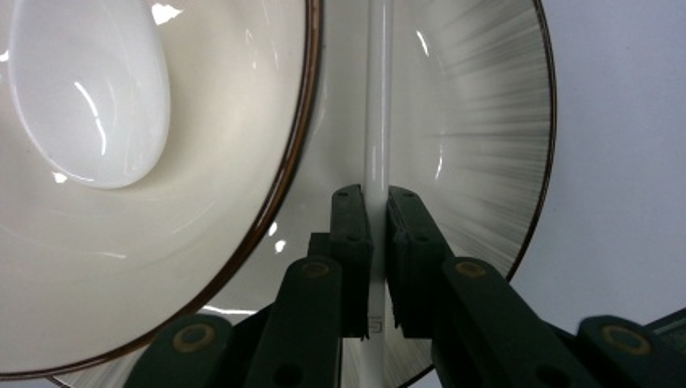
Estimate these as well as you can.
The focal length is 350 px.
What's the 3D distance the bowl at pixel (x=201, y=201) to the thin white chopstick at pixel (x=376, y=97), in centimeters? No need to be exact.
6
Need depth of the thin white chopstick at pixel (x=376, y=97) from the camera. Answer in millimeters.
91
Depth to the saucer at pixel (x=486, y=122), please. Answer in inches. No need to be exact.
4
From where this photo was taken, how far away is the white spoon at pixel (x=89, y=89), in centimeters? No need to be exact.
9
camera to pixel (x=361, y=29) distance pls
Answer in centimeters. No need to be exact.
11
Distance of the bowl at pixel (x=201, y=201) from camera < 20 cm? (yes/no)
yes
